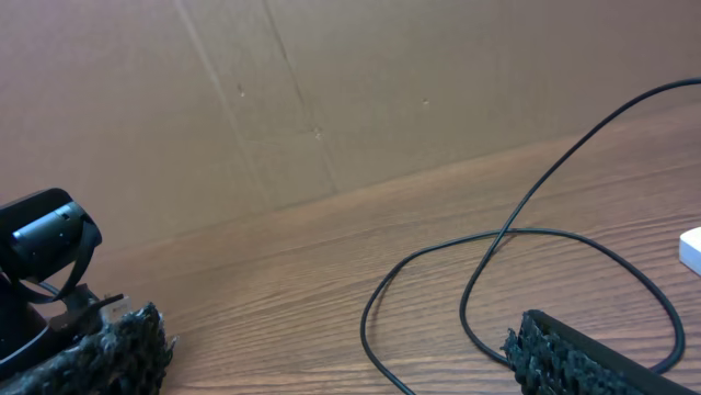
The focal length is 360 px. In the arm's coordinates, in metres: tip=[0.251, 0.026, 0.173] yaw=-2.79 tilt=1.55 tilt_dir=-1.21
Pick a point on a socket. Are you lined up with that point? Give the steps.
Socket: pixel (692, 251)
Spot straight below the gripper: below the image
Offset right in the image ≈ 0.226 m
Offset up in the image ≈ 0.164 m
Image right, in the arm's axes = (cos(yaw), sin(yaw)) = (cos(-2.79), sin(-2.79)) = (-0.939, -0.344)
Image up, in the arm's axes = (-sin(yaw), cos(yaw)) = (0.344, -0.939)
Move = offset right × image right + offset up × image up = 0.226 × (-0.939, -0.344) + 0.164 × (0.344, -0.939) = (-0.156, -0.232) m
Target = tip + move = (0.251, 0.026) + (-0.156, -0.232) = (0.095, -0.206) m
Distance to move = √((-0.156)² + (-0.232)²) = 0.280 m
Lined up (within 0.02 m)? 0.280 ≥ 0.02, so no
